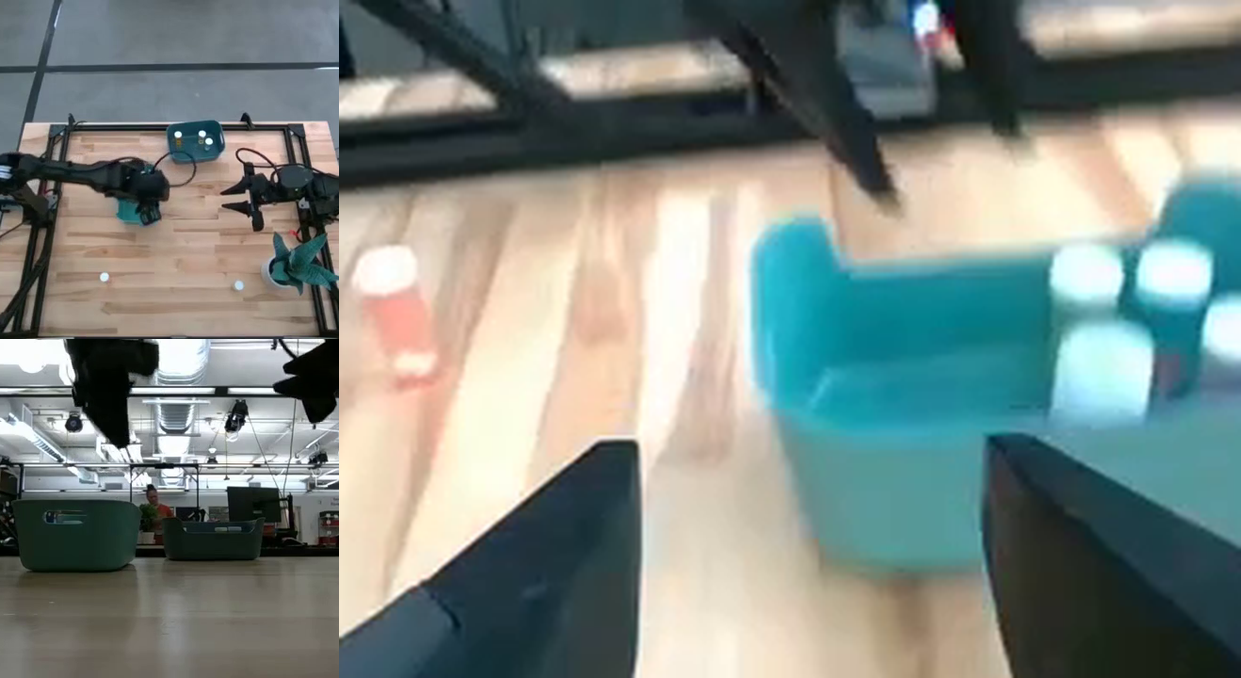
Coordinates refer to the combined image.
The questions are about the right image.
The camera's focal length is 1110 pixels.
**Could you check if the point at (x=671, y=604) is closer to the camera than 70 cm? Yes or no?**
yes

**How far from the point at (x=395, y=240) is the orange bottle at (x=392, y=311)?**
15.5 cm

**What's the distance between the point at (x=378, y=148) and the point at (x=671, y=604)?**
43.5 cm

